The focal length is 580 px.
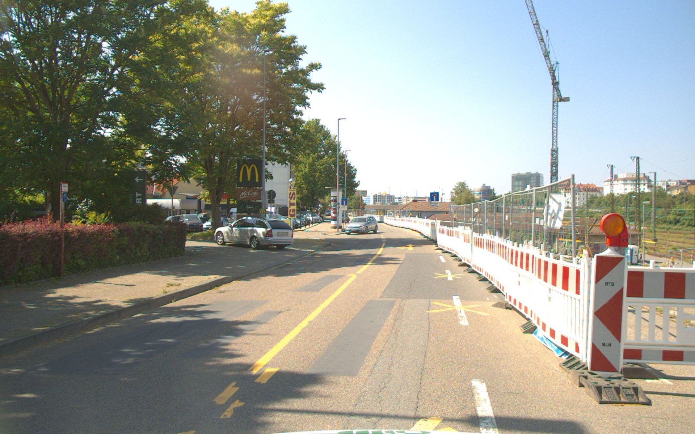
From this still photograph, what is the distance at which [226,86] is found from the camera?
3054 centimetres

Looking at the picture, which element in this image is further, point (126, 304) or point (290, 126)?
point (290, 126)

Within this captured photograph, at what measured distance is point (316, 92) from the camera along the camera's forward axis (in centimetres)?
3889

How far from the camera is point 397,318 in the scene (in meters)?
8.83

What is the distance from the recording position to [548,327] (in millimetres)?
7253

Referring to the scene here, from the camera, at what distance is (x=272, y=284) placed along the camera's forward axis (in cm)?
1376

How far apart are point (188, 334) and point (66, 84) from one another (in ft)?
64.0

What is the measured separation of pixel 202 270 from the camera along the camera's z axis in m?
16.6

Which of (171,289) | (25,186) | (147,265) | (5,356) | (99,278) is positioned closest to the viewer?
(5,356)

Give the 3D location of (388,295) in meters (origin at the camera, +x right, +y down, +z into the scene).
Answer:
(0.68, 1.51, 11.25)

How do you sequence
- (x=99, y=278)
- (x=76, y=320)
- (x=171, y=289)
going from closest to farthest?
(x=76, y=320) < (x=171, y=289) < (x=99, y=278)

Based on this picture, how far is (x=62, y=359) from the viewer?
658 cm

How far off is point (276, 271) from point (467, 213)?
30.8 feet

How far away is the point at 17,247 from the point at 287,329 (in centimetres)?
665

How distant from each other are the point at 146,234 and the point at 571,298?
13800 millimetres

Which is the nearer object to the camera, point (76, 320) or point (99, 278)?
point (76, 320)

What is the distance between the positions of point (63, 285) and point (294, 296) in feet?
16.0

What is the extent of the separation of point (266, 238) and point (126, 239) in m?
10.7

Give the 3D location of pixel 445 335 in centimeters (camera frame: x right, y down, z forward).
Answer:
(121, 152, 765)

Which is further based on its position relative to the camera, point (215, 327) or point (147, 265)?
point (147, 265)

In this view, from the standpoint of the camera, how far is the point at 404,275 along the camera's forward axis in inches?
598

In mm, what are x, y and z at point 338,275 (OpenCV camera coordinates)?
(-410, 1590, 15845)

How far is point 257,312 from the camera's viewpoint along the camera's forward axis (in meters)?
9.64
